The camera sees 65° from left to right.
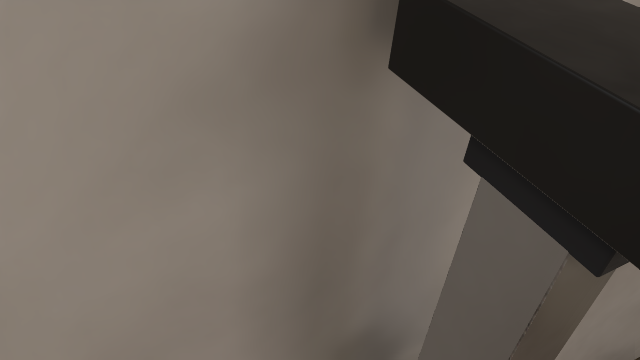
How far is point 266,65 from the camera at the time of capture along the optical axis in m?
0.429

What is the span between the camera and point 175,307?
1.847 feet

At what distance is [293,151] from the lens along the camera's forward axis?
504mm

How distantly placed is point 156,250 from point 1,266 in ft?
0.427

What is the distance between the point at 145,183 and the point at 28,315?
0.572 ft

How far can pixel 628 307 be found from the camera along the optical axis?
5.323 ft

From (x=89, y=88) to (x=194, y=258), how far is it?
223 millimetres

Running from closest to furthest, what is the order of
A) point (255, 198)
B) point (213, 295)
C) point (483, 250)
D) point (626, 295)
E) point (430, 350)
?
point (483, 250) < point (430, 350) < point (255, 198) < point (213, 295) < point (626, 295)

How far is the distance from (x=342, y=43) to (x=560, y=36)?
21.3 cm

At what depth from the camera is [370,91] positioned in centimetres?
50.5

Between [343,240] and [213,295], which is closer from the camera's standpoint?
[213,295]

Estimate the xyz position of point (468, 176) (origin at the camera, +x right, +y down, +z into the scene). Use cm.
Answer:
(20.4, -0.5, 68.8)

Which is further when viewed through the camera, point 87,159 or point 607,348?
point 607,348

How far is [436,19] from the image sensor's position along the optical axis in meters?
0.323

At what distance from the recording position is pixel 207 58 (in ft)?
1.310

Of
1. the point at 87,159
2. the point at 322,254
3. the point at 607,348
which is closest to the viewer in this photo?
the point at 87,159

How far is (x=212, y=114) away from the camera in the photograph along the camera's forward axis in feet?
1.420

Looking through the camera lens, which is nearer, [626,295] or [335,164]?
[335,164]

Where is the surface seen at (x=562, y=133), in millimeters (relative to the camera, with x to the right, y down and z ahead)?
(126, -24, 260)

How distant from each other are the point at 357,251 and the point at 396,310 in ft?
0.713

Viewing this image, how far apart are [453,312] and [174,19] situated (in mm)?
326

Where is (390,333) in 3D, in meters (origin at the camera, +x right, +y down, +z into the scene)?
(0.123, 0.269, 0.876)

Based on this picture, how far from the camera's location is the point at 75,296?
48.4 cm
